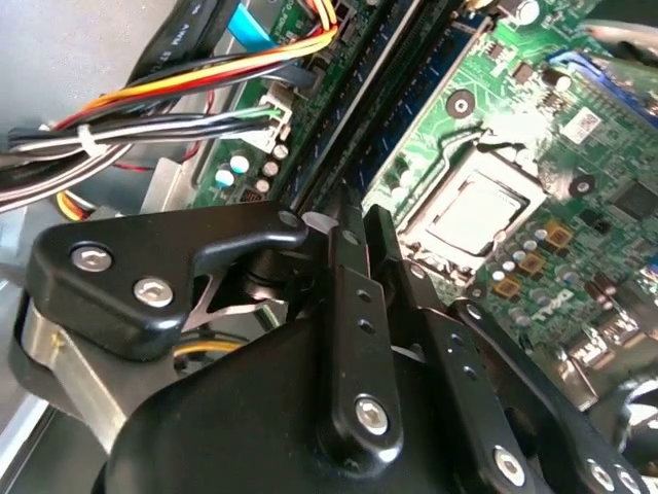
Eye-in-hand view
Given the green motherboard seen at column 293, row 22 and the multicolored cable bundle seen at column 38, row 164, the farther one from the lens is the green motherboard.
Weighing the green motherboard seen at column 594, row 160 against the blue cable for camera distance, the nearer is the blue cable.
